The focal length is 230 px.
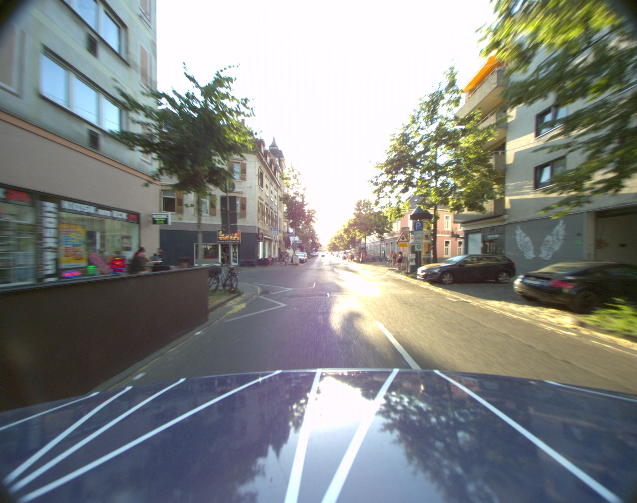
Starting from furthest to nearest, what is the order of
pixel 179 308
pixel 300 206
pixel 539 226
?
pixel 300 206
pixel 539 226
pixel 179 308

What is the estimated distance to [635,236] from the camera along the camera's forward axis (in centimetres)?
1065

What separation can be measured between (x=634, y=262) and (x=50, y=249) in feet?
73.4

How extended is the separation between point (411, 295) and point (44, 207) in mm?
11564

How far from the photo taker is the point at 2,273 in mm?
5046

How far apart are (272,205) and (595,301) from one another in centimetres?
3031

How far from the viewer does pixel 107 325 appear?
2803 mm

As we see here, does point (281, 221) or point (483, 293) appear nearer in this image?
point (483, 293)

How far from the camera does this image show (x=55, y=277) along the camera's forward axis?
235 inches

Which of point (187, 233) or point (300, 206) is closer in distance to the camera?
point (187, 233)

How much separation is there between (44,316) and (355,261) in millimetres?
35665

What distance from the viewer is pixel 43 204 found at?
18.8 feet

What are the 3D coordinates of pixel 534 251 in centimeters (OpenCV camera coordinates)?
(1243, 1, 1301)

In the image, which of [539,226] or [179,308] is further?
[539,226]

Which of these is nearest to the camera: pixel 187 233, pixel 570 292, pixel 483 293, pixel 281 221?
pixel 570 292

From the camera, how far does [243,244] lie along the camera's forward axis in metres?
23.5

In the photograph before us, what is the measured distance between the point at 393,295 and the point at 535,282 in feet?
13.9

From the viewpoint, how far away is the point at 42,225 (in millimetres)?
5749

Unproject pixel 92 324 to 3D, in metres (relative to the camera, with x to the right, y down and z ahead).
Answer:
(-2.64, 0.85, 2.65)

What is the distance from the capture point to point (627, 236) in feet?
35.0

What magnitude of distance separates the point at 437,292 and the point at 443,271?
1843 mm

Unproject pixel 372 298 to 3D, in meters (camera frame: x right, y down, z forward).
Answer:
(1.98, 1.75, 8.32)

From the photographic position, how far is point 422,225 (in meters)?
13.8
